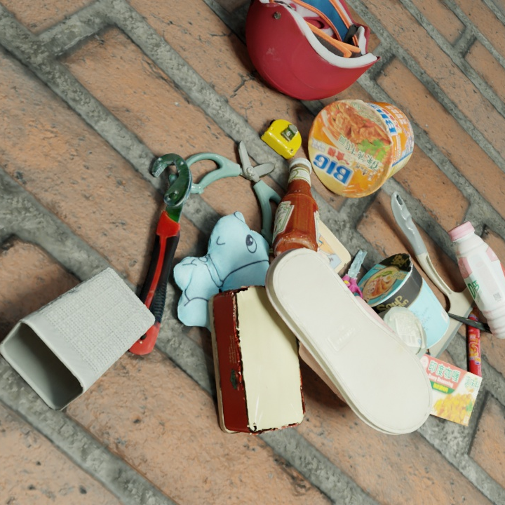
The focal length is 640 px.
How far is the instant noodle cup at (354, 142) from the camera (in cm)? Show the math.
Opposite edges: (307, 148), (413, 148)
Real size across the view ≈ 16.8 cm
Apparent size = 413 - 307 = 106 px
Distance = focal length · real size / apparent size = 640 · 16.8 / 106 = 101.4 cm
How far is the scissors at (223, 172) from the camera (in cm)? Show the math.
Opposite edges: (185, 160), (272, 214)
Real size across the view ≈ 14.4 cm
Apparent size = √((272 - 185)² + (214 - 160)²) = 102 px
Distance = focal length · real size / apparent size = 640 · 14.4 / 102 = 90.4 cm
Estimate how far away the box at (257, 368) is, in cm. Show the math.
Opposite edges: (248, 286), (264, 431)
Real size across the view ≈ 17.2 cm
Apparent size = √((264 - 248)² + (431 - 286)²) = 146 px
Distance = focal length · real size / apparent size = 640 · 17.2 / 146 = 75.4 cm
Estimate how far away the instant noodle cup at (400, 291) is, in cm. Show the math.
Opposite edges: (378, 263), (432, 346)
Real size across the view ≈ 14.7 cm
Apparent size = √((432 - 378)² + (346 - 263)²) = 99 px
Distance = focal length · real size / apparent size = 640 · 14.7 / 99 = 95.0 cm
